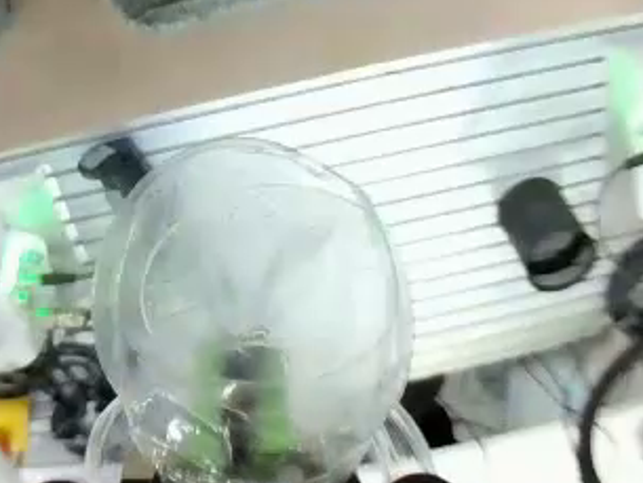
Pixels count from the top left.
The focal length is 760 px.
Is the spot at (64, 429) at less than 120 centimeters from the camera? yep
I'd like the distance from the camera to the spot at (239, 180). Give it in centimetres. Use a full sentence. Relative to the camera, the spot at (239, 180) sits at a depth of 12.3 centimeters.
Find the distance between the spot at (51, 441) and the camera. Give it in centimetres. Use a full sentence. The image puts the spot at (51, 441) at a depth of 96.9 centimeters.
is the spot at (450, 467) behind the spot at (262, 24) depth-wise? yep
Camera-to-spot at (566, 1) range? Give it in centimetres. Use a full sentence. The spot at (566, 1) has a depth from the camera of 54.3 centimeters.
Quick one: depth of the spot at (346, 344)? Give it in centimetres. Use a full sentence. The image puts the spot at (346, 344) at a depth of 11.2 centimeters.
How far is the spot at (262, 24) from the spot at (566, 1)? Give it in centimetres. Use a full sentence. The estimated distance from the spot at (566, 1) to the spot at (262, 24) is 23.2 centimeters.
